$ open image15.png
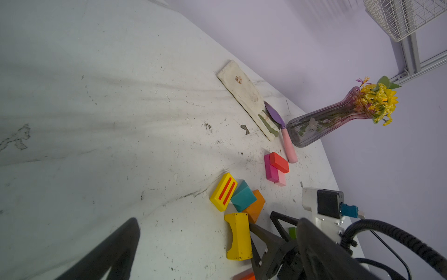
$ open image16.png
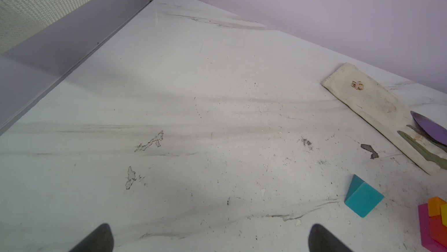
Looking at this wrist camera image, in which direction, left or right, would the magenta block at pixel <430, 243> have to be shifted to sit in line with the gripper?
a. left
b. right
a
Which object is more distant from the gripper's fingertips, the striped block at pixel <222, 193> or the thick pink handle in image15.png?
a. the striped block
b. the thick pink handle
b
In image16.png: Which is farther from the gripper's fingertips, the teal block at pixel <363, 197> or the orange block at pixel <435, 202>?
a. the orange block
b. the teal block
a
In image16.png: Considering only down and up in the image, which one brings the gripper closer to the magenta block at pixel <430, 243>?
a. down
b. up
a
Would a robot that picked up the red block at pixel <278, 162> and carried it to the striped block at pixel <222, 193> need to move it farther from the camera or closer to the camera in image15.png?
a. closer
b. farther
a
